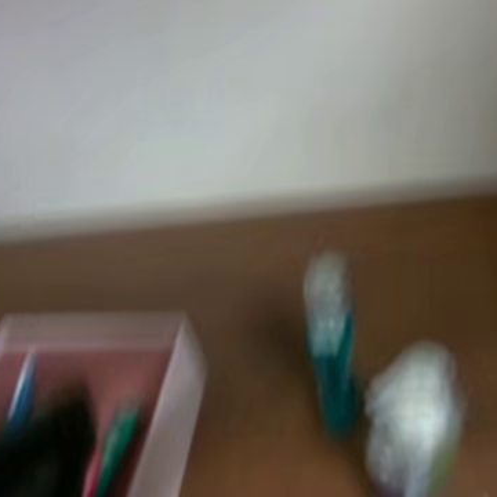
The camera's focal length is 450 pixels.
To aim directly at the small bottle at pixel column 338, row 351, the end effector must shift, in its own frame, down.
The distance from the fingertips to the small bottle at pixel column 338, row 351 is 270 millimeters.
